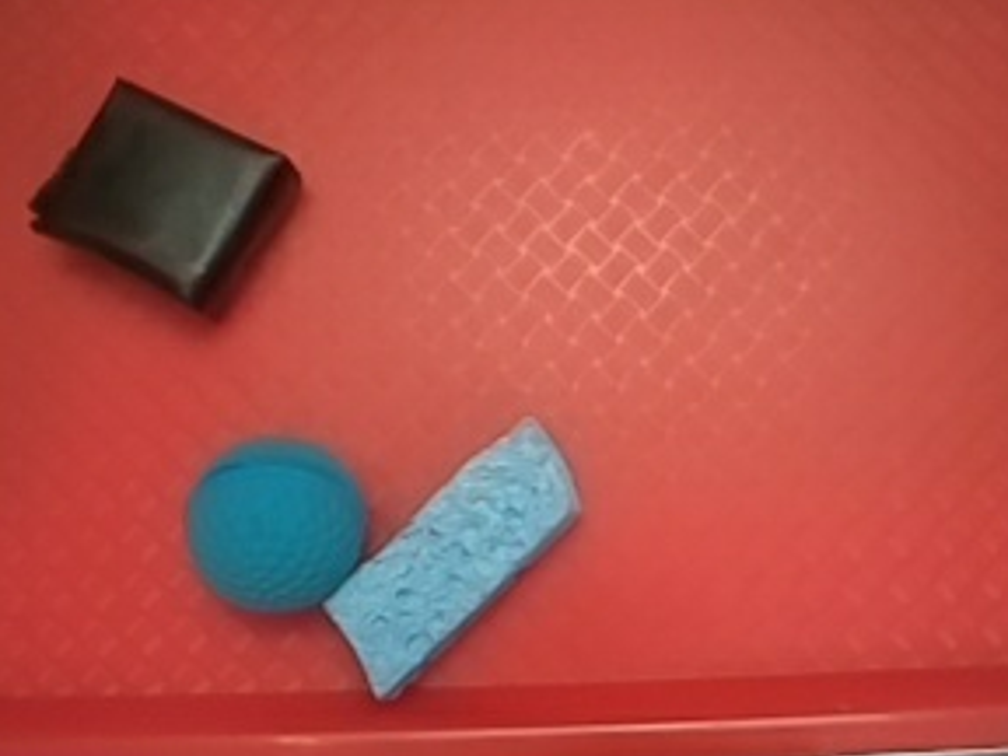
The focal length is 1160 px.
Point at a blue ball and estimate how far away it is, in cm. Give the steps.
Location: (278, 523)
Edge pixels: (211, 589), (337, 463)
Size in the image = √((337 − 211)² + (589 − 463)²) = 178 px
True size ≈ 4.1 cm
Distance = focal length × true size ÷ size in the image = 1160 × 4.1 ÷ 178 = 26.7 cm
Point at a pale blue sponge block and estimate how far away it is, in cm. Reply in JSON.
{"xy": [456, 551], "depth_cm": 26.1}
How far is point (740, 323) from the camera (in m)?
0.285
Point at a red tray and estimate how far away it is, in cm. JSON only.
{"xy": [701, 215], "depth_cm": 28.6}
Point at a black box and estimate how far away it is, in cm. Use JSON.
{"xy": [166, 194], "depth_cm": 25.8}
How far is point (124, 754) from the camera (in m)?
0.266
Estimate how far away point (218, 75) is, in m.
0.284
